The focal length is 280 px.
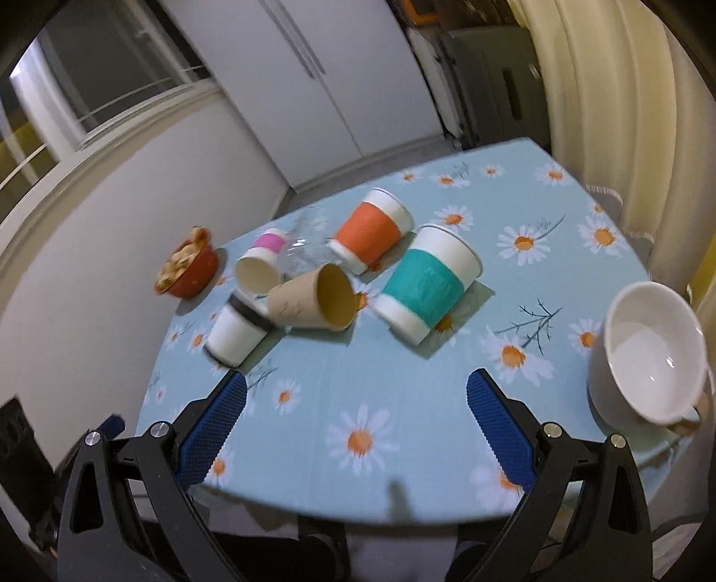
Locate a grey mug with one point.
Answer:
[646,358]

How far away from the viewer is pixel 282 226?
0.521 metres

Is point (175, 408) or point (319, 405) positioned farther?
point (175, 408)

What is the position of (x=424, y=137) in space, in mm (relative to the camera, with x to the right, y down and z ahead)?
(405, -928, 1363)

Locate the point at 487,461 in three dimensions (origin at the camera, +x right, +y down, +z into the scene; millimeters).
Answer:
(99, 123, 161)

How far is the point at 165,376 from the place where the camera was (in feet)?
1.343

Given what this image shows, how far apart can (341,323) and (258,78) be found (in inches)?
61.10

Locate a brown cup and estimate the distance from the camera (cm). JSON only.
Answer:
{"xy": [313, 303], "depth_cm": 26.0}

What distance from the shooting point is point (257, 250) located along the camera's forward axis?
364 millimetres

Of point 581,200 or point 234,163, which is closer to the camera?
point 581,200

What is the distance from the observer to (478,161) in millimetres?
383

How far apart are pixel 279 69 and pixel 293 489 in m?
1.670

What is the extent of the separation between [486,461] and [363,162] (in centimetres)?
164.8

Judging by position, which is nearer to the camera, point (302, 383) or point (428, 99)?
point (302, 383)

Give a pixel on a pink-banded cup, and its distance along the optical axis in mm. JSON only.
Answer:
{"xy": [262, 264], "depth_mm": 359}

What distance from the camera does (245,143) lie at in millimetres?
1317

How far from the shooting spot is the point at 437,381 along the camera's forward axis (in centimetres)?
22.0

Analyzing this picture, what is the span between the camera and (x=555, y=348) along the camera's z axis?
184 millimetres

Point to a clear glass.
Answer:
(307, 250)

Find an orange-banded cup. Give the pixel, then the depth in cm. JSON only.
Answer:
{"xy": [371, 232], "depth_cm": 30.2}

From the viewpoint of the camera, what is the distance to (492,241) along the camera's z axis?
28.0 centimetres

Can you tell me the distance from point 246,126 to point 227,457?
5.647 feet

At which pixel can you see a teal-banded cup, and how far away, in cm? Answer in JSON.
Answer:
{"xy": [425, 288], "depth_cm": 21.6}
